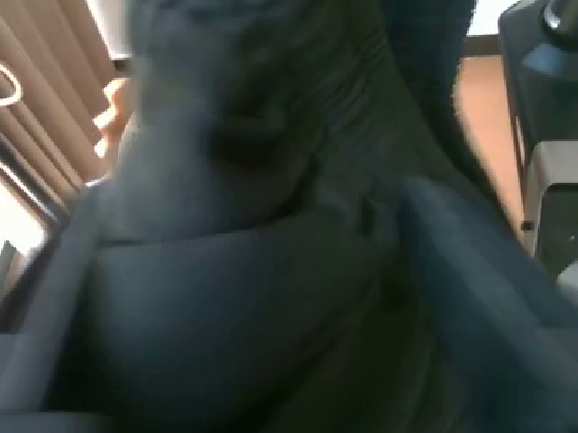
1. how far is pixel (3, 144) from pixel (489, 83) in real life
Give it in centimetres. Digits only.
139
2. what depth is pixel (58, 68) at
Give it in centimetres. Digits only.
121
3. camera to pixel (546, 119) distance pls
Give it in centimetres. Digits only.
50
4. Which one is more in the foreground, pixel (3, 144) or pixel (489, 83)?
pixel (3, 144)
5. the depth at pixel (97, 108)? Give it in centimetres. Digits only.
149
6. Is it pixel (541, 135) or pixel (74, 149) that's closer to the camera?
pixel (541, 135)
